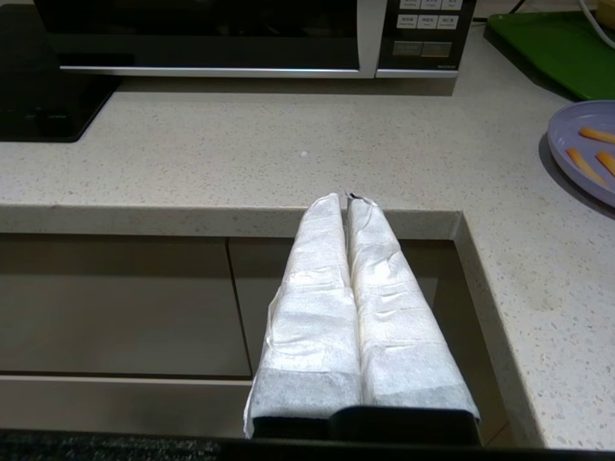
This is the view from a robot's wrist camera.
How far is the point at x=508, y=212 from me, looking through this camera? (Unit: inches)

14.5 inches

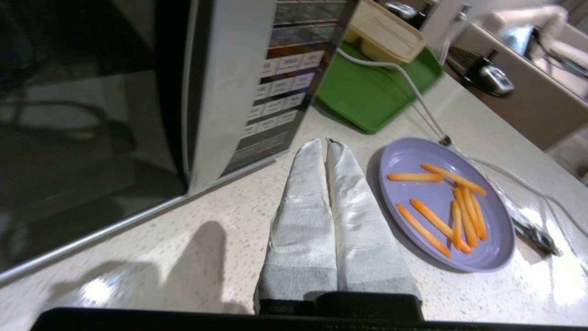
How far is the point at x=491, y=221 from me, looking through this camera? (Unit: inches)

15.3 inches

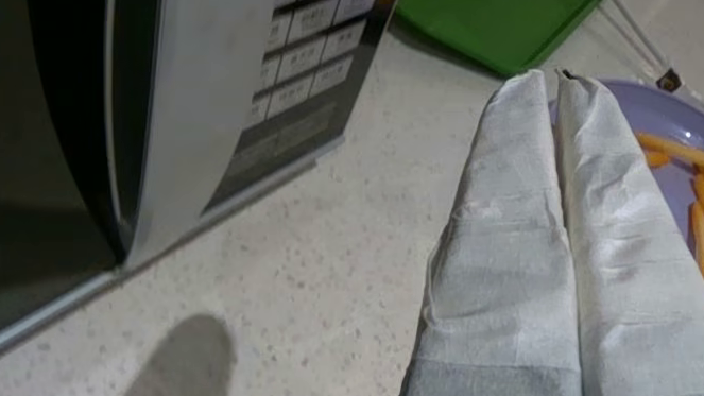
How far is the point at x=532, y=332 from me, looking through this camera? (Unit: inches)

3.1 inches

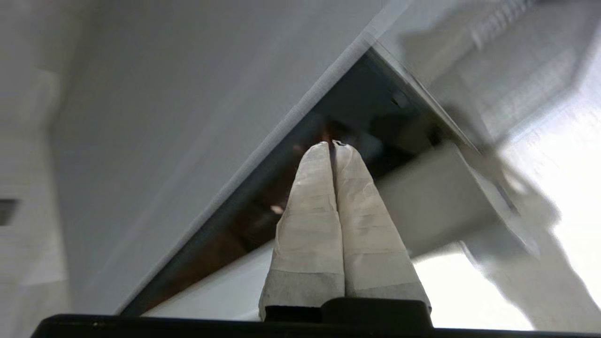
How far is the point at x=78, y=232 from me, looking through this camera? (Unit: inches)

12.5 inches

